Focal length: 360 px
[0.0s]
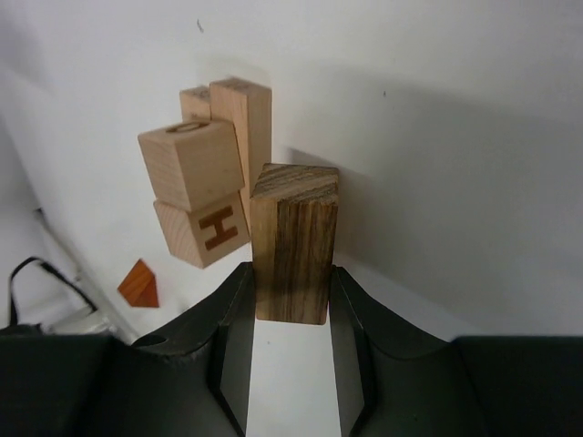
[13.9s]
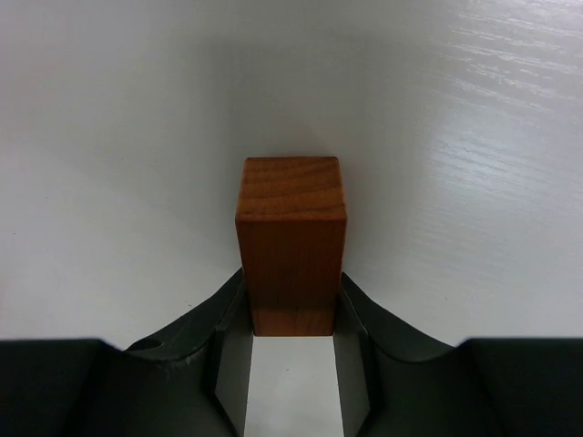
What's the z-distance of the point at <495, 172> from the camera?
Approximately 10.4 cm.
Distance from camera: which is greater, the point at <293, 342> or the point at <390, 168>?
The point at <293, 342>.
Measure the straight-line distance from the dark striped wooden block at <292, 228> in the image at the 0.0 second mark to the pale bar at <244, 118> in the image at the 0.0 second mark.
Approximately 5.0 cm.
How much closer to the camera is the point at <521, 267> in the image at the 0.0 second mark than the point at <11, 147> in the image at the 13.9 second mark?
3.3 cm.
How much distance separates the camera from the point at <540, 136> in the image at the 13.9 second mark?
Approximately 9.4 cm.
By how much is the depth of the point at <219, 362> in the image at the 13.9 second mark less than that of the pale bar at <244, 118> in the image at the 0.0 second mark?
6.6 cm.
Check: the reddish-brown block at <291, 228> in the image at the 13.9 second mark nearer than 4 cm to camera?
No.
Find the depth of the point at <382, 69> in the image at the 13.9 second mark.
Approximately 9.1 cm.
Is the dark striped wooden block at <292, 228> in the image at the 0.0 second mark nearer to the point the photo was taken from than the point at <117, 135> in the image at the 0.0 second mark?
Yes.
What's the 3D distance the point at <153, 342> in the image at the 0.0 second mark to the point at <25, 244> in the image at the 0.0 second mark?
Approximately 93.0 cm.
